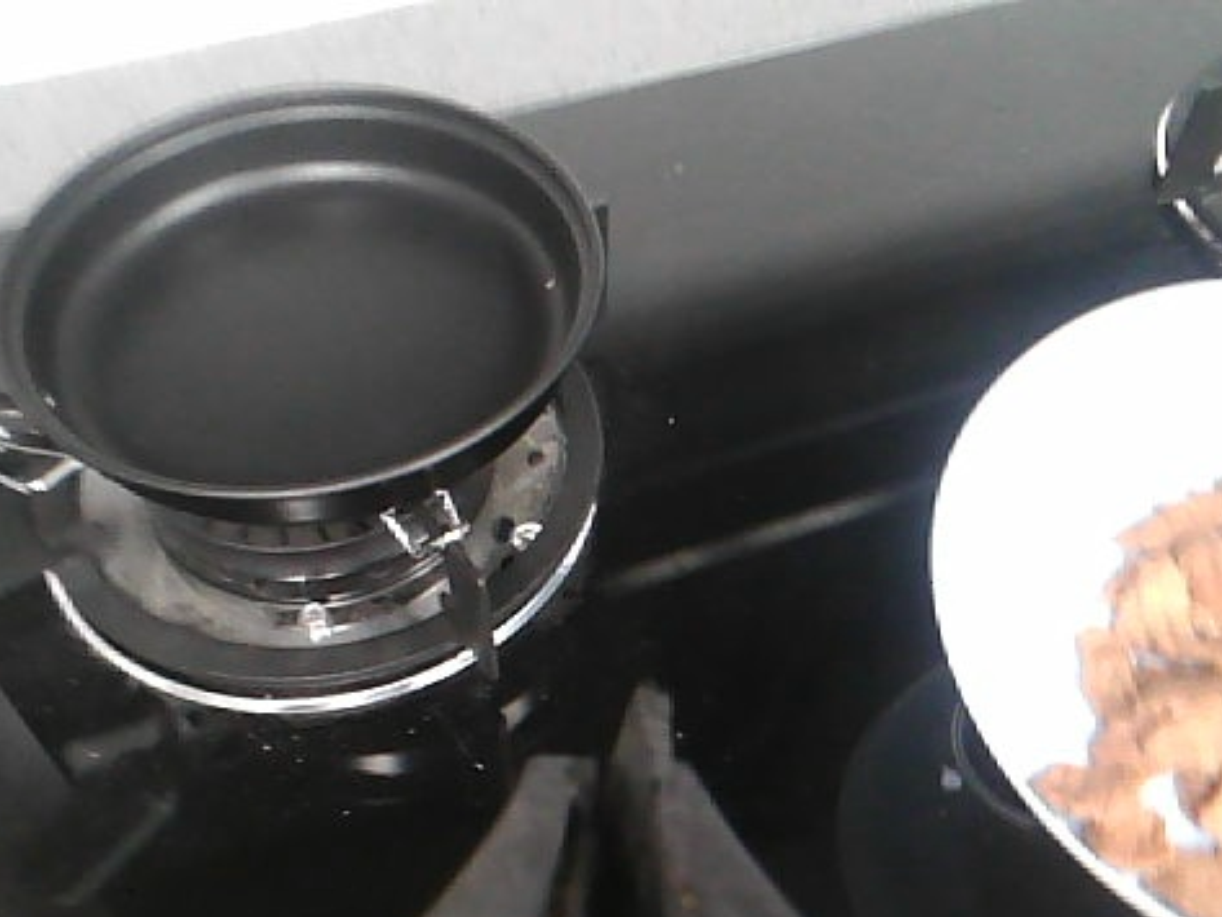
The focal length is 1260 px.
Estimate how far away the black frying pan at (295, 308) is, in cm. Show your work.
Actual size ~ 16.4 cm
Edges: (1, 333), (603, 278)
Size in pixels = sqrt((603 - 1)**2 + (333 - 278)**2) = 605 px
Depth = focal length * actual size / size in pixels = 1260 * 16.4 / 605 = 34.2 cm
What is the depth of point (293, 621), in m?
0.371
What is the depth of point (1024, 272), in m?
0.477
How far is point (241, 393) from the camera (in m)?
0.352
